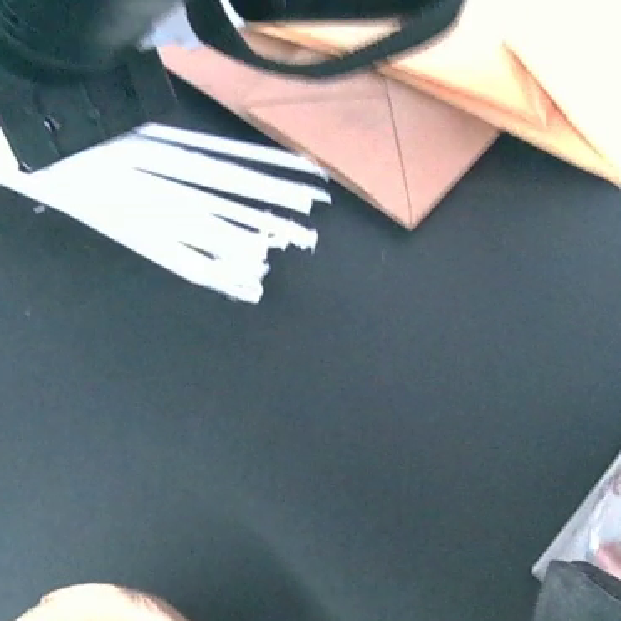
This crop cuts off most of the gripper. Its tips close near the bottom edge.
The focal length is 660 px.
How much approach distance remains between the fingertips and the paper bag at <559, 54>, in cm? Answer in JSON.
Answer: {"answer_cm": 29}
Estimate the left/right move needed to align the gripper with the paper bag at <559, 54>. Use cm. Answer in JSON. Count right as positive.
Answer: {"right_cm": 16}
